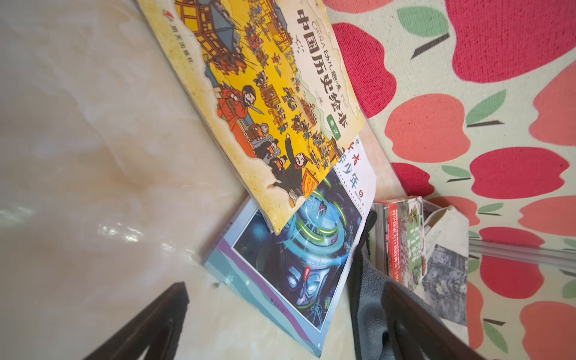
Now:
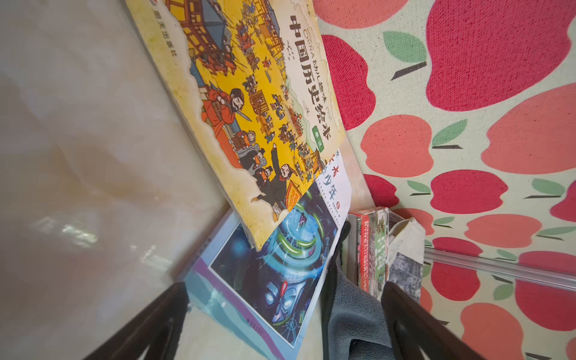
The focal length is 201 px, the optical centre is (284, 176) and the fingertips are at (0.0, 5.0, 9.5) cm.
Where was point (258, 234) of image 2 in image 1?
[275, 218]
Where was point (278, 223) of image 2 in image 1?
[295, 209]
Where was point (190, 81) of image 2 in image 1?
[206, 82]
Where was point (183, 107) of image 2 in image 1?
[200, 106]
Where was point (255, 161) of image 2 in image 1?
[270, 151]
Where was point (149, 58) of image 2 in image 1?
[170, 67]
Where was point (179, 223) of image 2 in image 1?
[204, 207]
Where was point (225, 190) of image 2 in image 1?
[242, 178]
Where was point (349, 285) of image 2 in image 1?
[376, 273]
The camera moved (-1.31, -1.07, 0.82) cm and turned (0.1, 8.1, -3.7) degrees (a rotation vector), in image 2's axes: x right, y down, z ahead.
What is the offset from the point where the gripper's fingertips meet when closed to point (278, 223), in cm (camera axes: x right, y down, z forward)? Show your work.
Same point in image 1: (295, 209)
Lens distortion: small
With the camera's turn undone = (295, 209) rotated by (-0.1, -8.1, 3.7) degrees = (264, 209)
Shift in x = 264 - 278 = -14 px
Pixels from centre = 264 - 284 = -20 px
Depth = (focal length * move right - pixels from centre * move ahead) / shift = (201 * (-1.31) - (-20) * 0.82) / (-14) = (-263.31 - (-16.4)) / (-14) = -246.91 / (-14) = 17.6 cm
Right of the camera ~ -0.5 cm
Down from the camera ~ 3.8 cm
From the fingertips = (right, down, depth) - fingertips = (-0.5, 3.8, 17.6) - (0.0, 5.0, 9.5) = (-0.5, -1.2, 8.1) cm
Between the fingers? no
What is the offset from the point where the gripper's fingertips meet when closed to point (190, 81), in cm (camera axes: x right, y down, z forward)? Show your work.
Same point in image 1: (206, 82)
Lens distortion: small, but non-square pixels can throw off triangulation
Estimated depth ~ 13.3 cm
Right of the camera ~ -6.2 cm
Down from the camera ~ -5.9 cm
From the fingertips = (right, down, depth) - fingertips = (-6.2, -5.9, 13.3) - (0.0, 5.0, 9.5) = (-6.2, -10.9, 3.8) cm
Between the fingers? no
